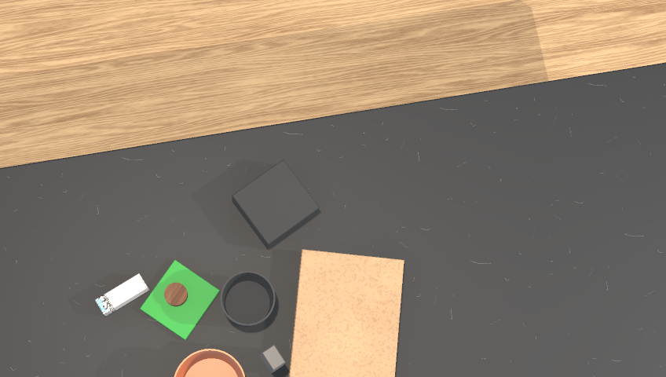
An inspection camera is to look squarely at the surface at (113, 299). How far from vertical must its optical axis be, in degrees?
0°
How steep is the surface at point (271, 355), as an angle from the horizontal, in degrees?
0°
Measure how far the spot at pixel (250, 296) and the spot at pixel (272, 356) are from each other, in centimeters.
10cm
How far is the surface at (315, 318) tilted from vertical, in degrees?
90°
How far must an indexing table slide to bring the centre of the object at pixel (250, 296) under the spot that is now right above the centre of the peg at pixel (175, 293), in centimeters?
8cm
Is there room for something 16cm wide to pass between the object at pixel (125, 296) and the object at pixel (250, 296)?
No
